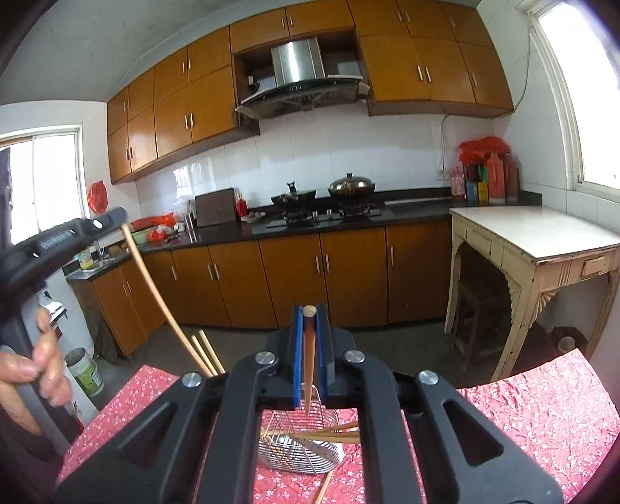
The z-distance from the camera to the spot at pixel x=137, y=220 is 6 ft.
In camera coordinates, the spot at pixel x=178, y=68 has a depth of 4 ft.
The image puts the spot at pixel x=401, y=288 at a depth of 4 ft.
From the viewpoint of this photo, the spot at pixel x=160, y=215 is 7 ft away.
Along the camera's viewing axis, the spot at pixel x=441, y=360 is 4 ft out.
